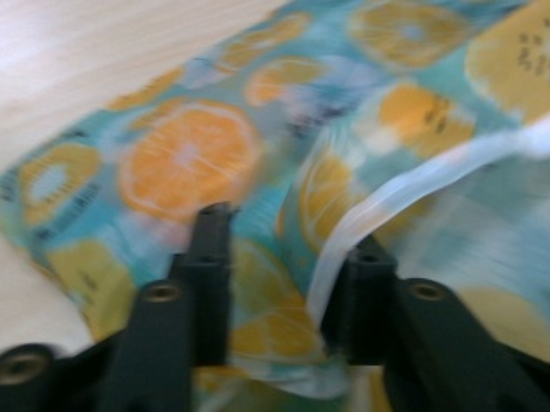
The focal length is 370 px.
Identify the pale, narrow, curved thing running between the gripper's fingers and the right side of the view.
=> A white strip or edging
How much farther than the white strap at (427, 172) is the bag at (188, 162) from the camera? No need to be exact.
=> I'd say 49 mm.
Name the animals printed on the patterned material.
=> No animals; it's printed with fruit.
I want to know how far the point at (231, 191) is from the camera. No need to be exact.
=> 120 mm, roughly.
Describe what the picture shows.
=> A black two-fingered gripper is over a blue, fruit-printed pouch or piece of material with a white edge strip, lying on a pale surface.
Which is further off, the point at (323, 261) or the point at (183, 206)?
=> That would be the point at (183, 206).
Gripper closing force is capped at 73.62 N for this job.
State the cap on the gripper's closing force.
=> 73.62 N
